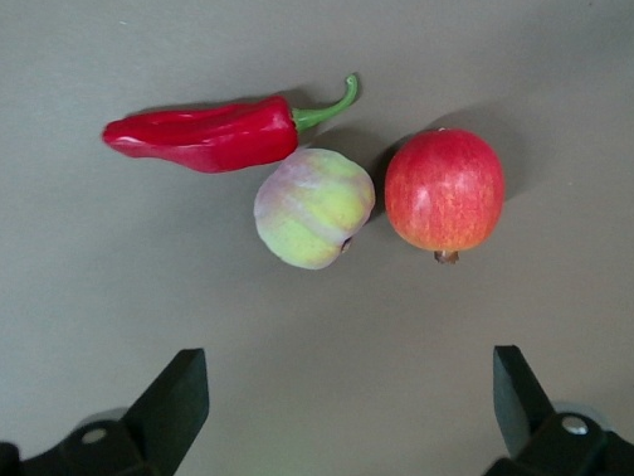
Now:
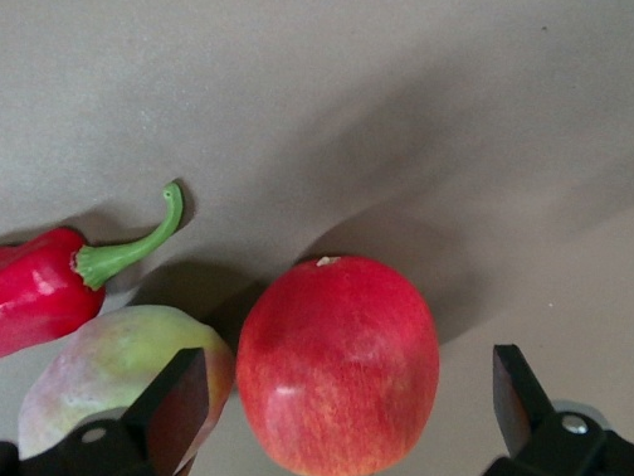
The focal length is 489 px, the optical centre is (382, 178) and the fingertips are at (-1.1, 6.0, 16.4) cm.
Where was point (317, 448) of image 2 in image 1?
[440, 221]
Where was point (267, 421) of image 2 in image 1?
[413, 203]
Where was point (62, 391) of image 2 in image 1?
[294, 179]
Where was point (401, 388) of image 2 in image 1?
[489, 194]
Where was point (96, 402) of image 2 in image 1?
[315, 185]
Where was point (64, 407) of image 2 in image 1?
[297, 187]
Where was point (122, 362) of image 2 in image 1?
[327, 168]
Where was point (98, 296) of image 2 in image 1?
[297, 140]
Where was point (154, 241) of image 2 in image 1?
[338, 108]
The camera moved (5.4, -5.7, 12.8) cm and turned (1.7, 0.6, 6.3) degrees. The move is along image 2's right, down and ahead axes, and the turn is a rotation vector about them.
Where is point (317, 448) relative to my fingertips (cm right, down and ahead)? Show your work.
In image 1: (440, 221)
Lens distortion: small
Without the rotation = (440, 221) rotated by (-1.7, -0.6, -6.3) degrees = (440, 229)
Parallax in y = 229 - 448 = -219 px
Pixels from centre = 229 - 178 = 51 px
Depth = (focal length × move down - pixels from centre × move ahead) / parallax = (489 × (-5.7) - 51 × 12.8) / (-219) = (-2787.3 - 652.8) / (-219) = -3440.1 / (-219) = 15.7 cm
Right of the camera = (x - centre x) × depth / focal length = (317 - 382) × 15.7 / 489 = -2.1 cm
Down from the camera = (y - centre y) × depth / focal length = (448 - 178) × 15.7 / 489 = 8.7 cm
From the fingertips = (right, down, depth) - fingertips = (-2.1, 8.7, 15.7) - (-1.1, 6.0, 16.4) = (-1.0, 2.7, -0.7) cm
Between the fingers? no
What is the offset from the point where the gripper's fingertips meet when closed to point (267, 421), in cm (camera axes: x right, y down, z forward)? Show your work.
In image 1: (413, 203)
Lens distortion: small
Without the rotation = (413, 203) rotated by (-1.7, -0.6, -6.3) degrees = (411, 214)
Parallax in y = 214 - 421 = -207 px
Pixels from centre = 214 - 178 = 36 px
Depth = (focal length × move down - pixels from centre × move ahead) / parallax = (489 × (-5.7) - 36 × 12.8) / (-207) = (-2787.3 - 460.8) / (-207) = -3248.1 / (-207) = 15.7 cm
Right of the camera = (x - centre x) × depth / focal length = (267 - 382) × 15.7 / 489 = -3.7 cm
Down from the camera = (y - centre y) × depth / focal length = (421 - 178) × 15.7 / 489 = 7.8 cm
From the fingertips = (right, down, depth) - fingertips = (-3.7, 7.8, 15.7) - (-1.1, 6.0, 16.4) = (-2.6, 1.8, -0.7) cm
Between the fingers? maybe
